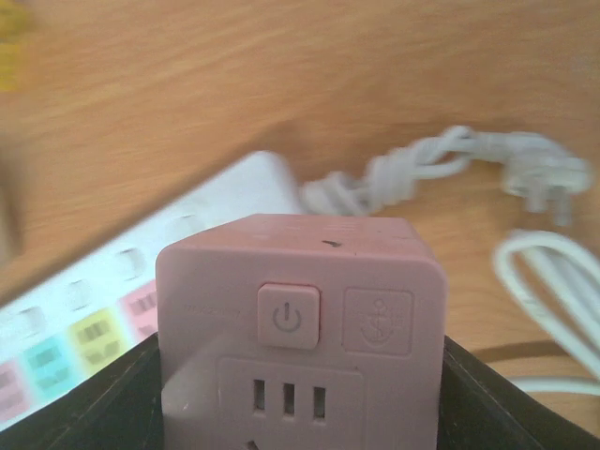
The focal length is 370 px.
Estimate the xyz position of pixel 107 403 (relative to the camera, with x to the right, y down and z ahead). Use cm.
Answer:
(-3.2, 3.0, 6.1)

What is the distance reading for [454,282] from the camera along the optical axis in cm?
19.5

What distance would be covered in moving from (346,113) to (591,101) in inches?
4.67

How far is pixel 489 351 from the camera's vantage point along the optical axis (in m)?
0.193

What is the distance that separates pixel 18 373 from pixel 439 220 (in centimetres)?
27.2

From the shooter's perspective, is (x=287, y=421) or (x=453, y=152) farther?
(x=453, y=152)

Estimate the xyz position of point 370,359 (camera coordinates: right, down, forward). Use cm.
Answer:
(1.4, 2.6, 7.0)

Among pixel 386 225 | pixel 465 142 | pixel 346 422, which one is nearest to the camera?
pixel 346 422

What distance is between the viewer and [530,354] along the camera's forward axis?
188mm

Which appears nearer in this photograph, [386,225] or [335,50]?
[386,225]

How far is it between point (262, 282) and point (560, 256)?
0.146 m

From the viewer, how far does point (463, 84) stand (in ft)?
0.624

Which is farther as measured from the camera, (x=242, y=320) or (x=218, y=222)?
(x=218, y=222)

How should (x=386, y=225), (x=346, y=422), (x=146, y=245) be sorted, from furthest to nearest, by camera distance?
(x=146, y=245)
(x=386, y=225)
(x=346, y=422)

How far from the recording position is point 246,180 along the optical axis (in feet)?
0.620

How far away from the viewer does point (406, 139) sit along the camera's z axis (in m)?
0.198

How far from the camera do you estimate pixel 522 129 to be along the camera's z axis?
185 millimetres

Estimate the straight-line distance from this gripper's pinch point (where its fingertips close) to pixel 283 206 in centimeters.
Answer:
9.8

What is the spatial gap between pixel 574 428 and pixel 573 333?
0.462 ft

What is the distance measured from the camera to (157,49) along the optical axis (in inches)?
9.09

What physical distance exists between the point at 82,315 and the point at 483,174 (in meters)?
0.239

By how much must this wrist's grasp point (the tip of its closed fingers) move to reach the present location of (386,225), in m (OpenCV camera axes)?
(0.027, -0.033, 0.018)

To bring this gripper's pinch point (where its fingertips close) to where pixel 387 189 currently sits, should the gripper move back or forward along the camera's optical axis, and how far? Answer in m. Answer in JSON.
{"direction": "forward", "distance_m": 0.079}

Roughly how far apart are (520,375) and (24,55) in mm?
370

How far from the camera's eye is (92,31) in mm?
242

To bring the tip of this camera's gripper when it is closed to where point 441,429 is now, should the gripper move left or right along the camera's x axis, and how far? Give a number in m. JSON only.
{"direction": "right", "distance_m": 0.031}

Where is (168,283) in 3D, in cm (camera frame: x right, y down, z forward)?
(-2.7, 1.3, 7.6)
